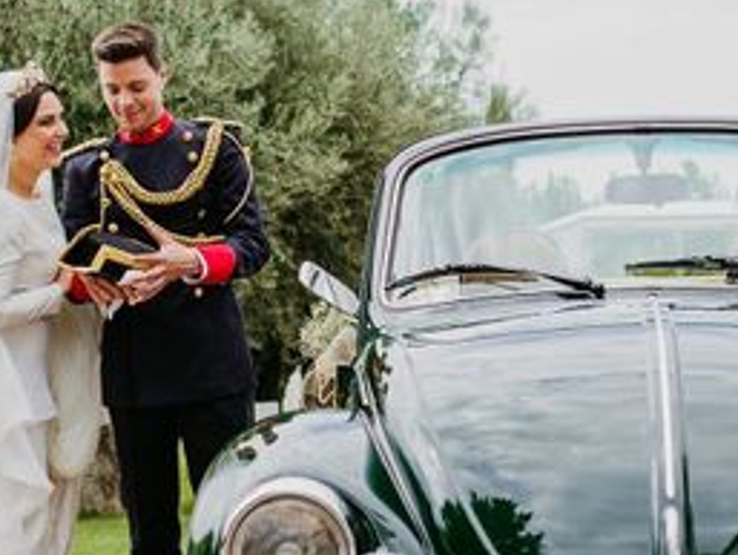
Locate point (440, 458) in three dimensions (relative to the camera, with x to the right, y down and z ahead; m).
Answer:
(0.14, 0.35, 3.78)

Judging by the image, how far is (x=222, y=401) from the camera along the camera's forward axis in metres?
5.89

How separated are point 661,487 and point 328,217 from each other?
1844 centimetres

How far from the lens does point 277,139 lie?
21.0m

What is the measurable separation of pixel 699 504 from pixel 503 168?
185cm

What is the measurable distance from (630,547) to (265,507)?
689 mm

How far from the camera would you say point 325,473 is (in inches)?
147

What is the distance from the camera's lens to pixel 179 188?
19.4ft

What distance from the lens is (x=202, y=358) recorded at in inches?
232

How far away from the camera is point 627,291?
15.6ft

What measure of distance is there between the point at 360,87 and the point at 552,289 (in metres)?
18.6

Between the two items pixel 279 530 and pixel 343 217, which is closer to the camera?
pixel 279 530

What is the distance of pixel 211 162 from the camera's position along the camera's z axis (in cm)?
592

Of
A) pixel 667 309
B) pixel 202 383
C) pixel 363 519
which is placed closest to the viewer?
pixel 363 519

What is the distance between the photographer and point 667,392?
3838 millimetres

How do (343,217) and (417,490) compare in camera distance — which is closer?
(417,490)

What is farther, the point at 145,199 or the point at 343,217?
the point at 343,217

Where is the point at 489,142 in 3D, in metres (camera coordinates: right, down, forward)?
(0.33, -0.37, 5.34)

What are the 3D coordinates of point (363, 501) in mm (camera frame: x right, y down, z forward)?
(-11, 420, 3656)

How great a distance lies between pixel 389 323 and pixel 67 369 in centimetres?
173

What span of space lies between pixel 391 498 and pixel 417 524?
0.28ft

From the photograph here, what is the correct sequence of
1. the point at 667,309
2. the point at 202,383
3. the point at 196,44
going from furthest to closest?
the point at 196,44 → the point at 202,383 → the point at 667,309

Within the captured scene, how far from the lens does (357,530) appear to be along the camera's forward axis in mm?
3594
